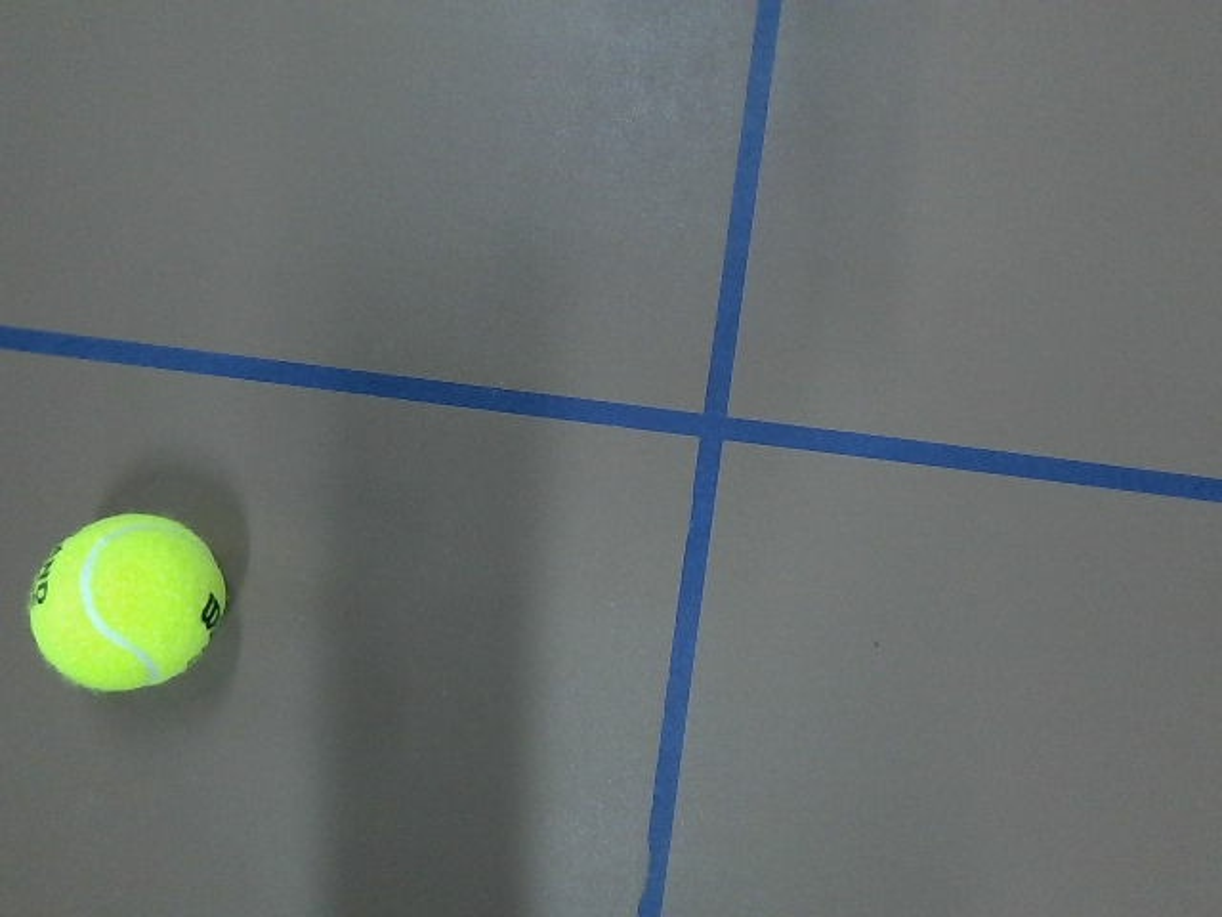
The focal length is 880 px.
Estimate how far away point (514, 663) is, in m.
0.382
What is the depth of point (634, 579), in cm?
38.2
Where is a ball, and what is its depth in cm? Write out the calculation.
Pixel: (128, 593)
Edges: (88, 525), (165, 681)
Size in the image = sqrt((165 - 88)^2 + (681 - 525)^2) = 174 px
Real size: about 6.6 cm
Depth = focal length * real size / size in the image = 880 * 6.6 / 174 = 33.4 cm
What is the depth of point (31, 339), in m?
0.385
